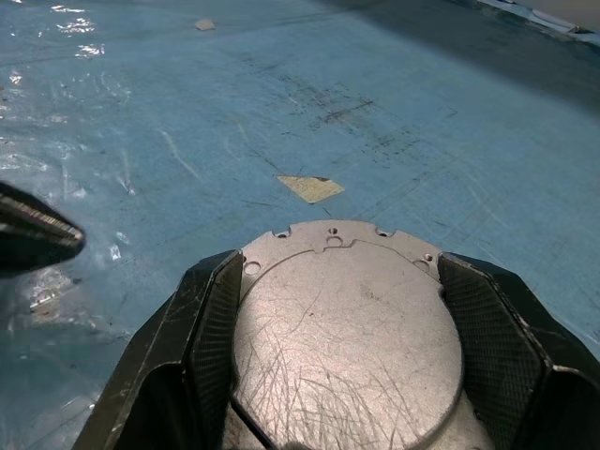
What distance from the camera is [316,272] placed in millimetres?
102

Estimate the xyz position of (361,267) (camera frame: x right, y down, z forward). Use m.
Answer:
(0.018, 0.011, 0.103)

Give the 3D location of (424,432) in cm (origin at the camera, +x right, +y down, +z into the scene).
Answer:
(2.4, 3.9, 7.1)

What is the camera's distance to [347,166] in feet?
0.723

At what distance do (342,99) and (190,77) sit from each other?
116 millimetres

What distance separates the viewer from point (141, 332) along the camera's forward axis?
0.067 meters

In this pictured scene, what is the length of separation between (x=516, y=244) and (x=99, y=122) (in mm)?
244

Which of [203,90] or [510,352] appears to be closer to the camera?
[510,352]

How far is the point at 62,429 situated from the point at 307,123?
0.207m

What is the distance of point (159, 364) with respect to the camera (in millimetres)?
61

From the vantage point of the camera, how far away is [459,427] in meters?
0.075

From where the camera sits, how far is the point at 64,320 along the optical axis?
0.129m

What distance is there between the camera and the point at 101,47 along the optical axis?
0.957 ft

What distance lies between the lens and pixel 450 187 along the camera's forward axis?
21.9 cm

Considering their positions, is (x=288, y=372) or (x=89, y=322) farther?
(x=89, y=322)

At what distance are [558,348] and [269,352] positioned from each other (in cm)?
5.6

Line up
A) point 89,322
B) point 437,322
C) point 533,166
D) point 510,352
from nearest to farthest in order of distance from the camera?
point 510,352
point 437,322
point 89,322
point 533,166

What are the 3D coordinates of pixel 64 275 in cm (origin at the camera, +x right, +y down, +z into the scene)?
(-9.1, 1.8, 14.2)

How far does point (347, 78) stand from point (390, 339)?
27.3 cm

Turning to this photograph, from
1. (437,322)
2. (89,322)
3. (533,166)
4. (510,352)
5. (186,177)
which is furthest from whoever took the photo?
(533,166)

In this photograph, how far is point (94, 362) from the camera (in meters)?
0.121

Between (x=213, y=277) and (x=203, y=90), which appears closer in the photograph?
(x=213, y=277)

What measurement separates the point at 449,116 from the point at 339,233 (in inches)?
8.57
